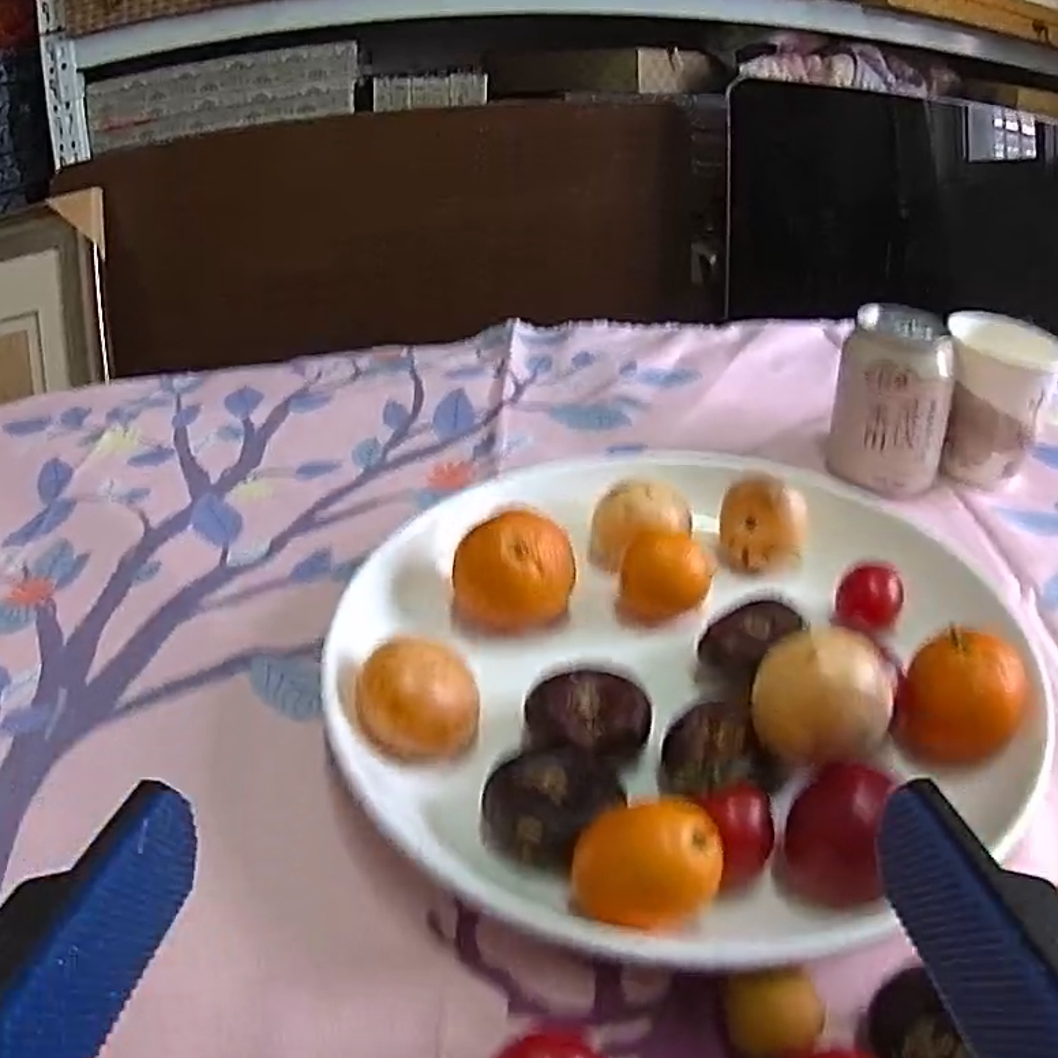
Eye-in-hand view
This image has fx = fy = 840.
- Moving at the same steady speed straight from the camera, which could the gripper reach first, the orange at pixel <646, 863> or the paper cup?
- the orange
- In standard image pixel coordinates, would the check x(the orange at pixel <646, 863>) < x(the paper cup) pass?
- yes
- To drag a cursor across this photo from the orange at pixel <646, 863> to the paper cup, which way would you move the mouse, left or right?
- right
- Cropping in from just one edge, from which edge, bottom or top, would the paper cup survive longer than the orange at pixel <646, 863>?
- bottom
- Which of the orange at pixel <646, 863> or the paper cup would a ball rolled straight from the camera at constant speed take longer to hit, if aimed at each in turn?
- the paper cup
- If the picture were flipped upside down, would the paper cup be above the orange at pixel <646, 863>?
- no
